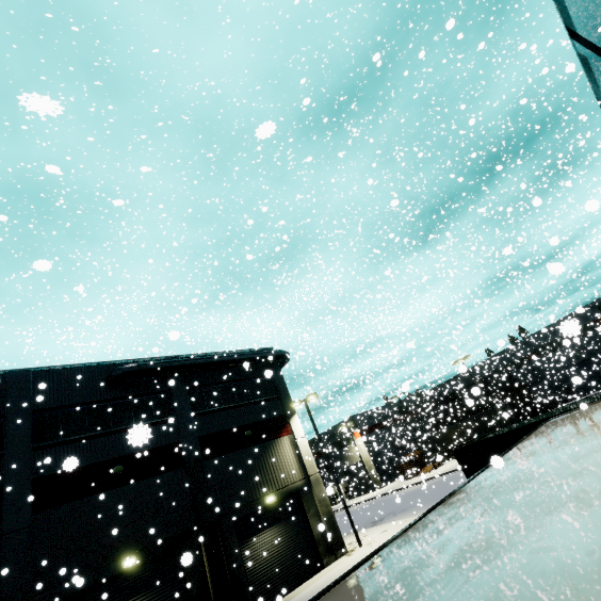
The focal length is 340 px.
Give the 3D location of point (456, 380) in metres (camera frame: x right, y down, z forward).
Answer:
(29.59, 15.11, 65.05)

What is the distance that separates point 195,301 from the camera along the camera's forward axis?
9.16 m

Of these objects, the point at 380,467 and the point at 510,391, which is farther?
the point at 380,467

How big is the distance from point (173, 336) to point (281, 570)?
70.5 feet

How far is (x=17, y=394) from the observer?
17.4 m

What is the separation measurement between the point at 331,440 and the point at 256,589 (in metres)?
42.1

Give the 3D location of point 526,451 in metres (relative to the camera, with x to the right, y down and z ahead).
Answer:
(3.15, 2.09, 4.80)

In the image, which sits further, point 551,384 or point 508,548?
point 551,384

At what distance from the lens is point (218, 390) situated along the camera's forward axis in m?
24.2

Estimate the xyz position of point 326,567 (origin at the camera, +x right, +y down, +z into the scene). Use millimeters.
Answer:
(1586, 16251, 21275)

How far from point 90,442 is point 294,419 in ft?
43.5

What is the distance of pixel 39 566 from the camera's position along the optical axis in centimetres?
1472

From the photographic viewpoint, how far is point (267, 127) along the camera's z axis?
2559 mm

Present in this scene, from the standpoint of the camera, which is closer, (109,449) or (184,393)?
(109,449)

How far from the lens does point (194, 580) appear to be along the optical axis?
17336 mm

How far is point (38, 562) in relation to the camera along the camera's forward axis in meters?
14.8

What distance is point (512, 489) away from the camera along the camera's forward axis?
3263 millimetres

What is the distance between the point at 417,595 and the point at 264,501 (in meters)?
22.4

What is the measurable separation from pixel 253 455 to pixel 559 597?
925 inches

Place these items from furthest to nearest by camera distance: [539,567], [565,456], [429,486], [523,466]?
[429,486] > [523,466] > [565,456] > [539,567]

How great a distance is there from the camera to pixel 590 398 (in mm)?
11638

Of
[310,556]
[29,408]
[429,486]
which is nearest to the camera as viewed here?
[29,408]

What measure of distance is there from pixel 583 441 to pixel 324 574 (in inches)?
835
